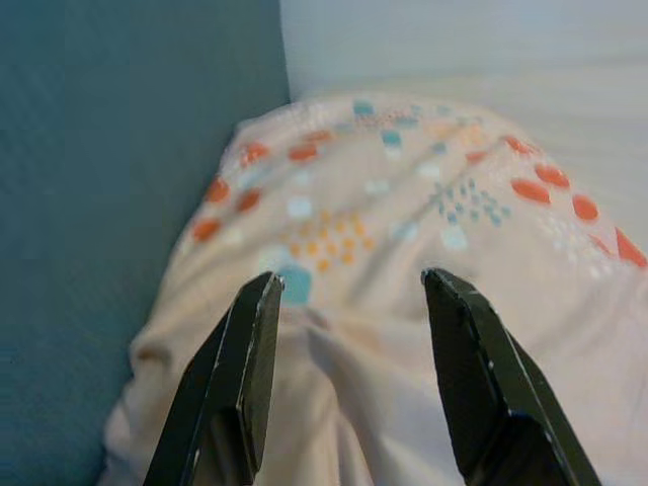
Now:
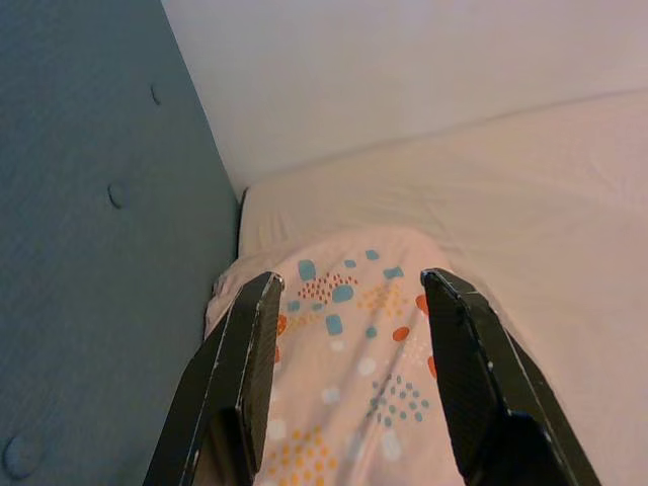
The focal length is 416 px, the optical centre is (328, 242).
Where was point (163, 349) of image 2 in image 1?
[178, 85]
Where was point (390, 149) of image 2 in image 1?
[466, 75]
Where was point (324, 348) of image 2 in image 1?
[375, 152]
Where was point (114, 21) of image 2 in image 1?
out of view
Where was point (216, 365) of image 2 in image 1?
on the gripper
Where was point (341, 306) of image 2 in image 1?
[402, 127]
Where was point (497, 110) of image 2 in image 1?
[597, 54]
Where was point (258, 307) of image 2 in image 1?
on the gripper
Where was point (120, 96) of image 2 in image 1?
out of view
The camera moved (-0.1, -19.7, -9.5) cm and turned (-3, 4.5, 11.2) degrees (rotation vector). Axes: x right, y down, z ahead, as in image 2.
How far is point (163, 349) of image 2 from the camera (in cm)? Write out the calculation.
In image 1: (178, 85)
Lens distortion: small
With the camera's turn undone = (178, 85) rotated by (3, -4.5, -11.2) degrees = (105, 91)
Disparity in y = 91 − 349 = -258 px
Pixels from centre = 91 − 242 = -151 px
Depth = (focal length × move down − pixels from centre × move ahead) ÷ disparity = (416 × (-19.7) − (-151) × (-9.5)) ÷ (-258) = (-8195.2 − 1434.5) ÷ (-258) = -9629.7 ÷ (-258) = 37.3 cm
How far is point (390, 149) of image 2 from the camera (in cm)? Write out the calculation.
In image 1: (466, 75)
Lens distortion: small
With the camera's turn undone = (466, 75) rotated by (3, -4.5, -11.2) degrees = (397, 32)
Disparity in y = 32 − 149 = -117 px
Pixels from centre = 32 − 242 = -210 px
Depth = (focal length × move down − pixels from centre × move ahead) ÷ disparity = (416 × (-19.7) − (-210) × (-9.5)) ÷ (-117) = (-8195.2 − 1995) ÷ (-117) = -10190.2 ÷ (-117) = 87.1 cm
